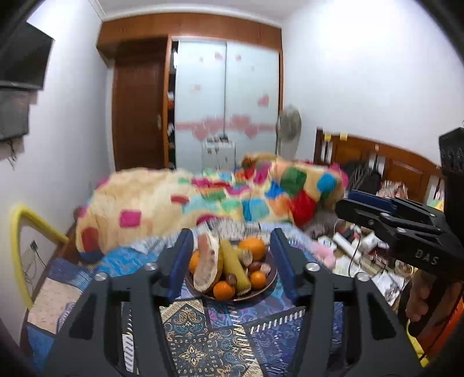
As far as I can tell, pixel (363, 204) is 5 in from the camera.
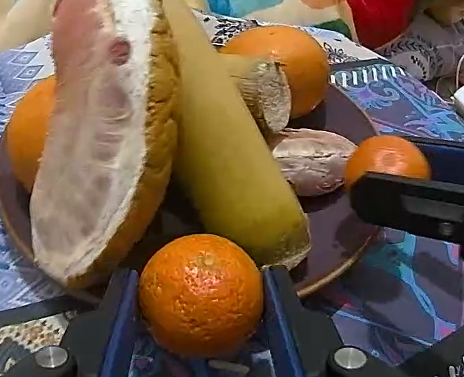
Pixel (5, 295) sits 6 in from the camera.
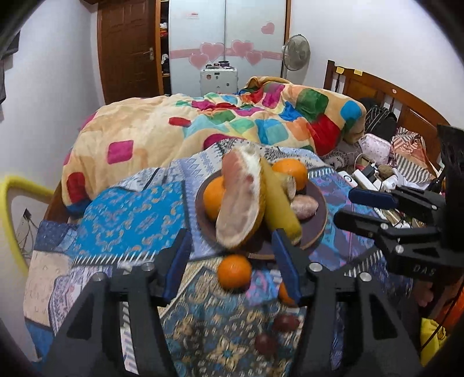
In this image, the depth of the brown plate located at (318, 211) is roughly 9 in.
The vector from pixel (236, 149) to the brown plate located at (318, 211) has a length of 6 in.
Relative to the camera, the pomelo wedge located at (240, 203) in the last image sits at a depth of 7 in.
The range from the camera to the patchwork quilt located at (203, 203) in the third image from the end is 28 in.
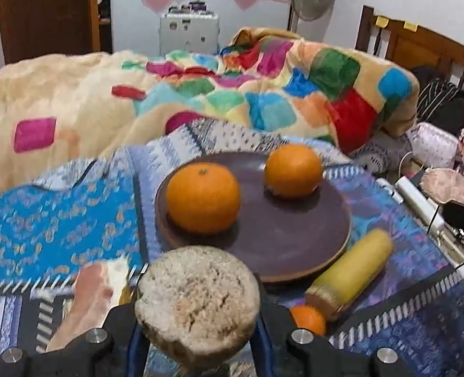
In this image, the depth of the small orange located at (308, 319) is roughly 7 in.
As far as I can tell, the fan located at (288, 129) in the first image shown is 72 in from the camera.
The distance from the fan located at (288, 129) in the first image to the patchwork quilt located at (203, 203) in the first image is 59 in.
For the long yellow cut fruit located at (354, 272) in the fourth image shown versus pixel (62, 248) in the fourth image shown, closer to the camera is the long yellow cut fruit located at (354, 272) in the fourth image shown.
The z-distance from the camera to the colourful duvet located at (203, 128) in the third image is 19 in.
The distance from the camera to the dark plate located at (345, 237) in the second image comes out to 7 in.
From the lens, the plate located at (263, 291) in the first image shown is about 12 in away.
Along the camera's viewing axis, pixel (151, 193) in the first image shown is 31 in out.
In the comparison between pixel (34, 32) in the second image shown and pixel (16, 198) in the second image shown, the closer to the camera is pixel (16, 198) in the second image shown.
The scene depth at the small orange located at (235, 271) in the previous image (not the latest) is 7 in.
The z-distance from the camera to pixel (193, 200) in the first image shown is 28 in.
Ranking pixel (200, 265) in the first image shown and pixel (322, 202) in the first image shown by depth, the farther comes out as pixel (322, 202) in the first image shown.
